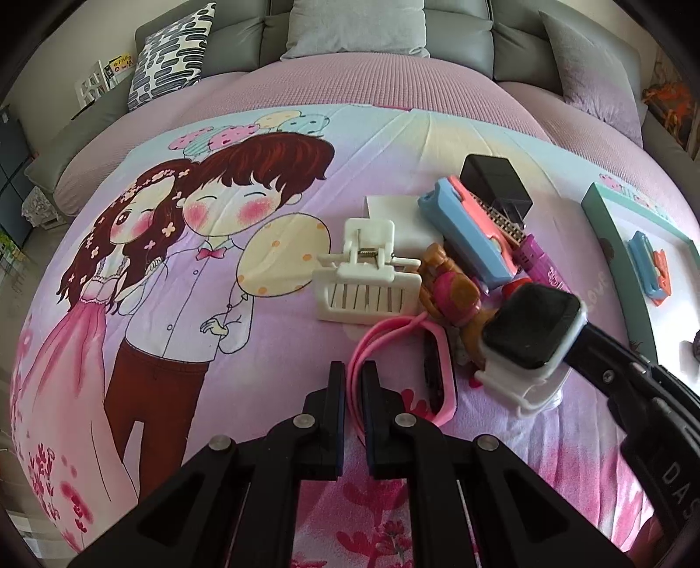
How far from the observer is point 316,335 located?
5.51 inches

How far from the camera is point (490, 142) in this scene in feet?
0.743

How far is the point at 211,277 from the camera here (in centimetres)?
16.2

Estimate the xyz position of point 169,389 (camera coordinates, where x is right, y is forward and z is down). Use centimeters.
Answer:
(-10.4, 12.5, 5.2)

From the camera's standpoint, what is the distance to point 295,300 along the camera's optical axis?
15.1cm

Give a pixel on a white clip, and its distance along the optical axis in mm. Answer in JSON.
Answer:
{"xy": [365, 275], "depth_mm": 117}

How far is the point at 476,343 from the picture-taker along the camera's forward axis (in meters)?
0.111

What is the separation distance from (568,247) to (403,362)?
0.556 feet

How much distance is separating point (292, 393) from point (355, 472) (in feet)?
0.162

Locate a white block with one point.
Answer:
[394,214]

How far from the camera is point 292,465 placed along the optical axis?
0.199 ft

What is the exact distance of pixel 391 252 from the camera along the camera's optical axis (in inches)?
4.67

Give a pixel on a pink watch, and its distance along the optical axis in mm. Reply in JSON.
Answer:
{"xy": [439, 385], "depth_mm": 115}

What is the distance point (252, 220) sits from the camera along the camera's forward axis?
18.1 cm

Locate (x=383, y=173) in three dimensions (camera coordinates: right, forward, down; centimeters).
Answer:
(2.8, 19.7, -10.2)

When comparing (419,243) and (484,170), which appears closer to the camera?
(419,243)

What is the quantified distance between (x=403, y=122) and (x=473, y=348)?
0.254m

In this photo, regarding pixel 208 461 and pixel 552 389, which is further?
pixel 552 389

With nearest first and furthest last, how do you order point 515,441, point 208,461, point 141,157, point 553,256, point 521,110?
point 208,461, point 515,441, point 553,256, point 141,157, point 521,110

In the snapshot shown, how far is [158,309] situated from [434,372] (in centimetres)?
17.6
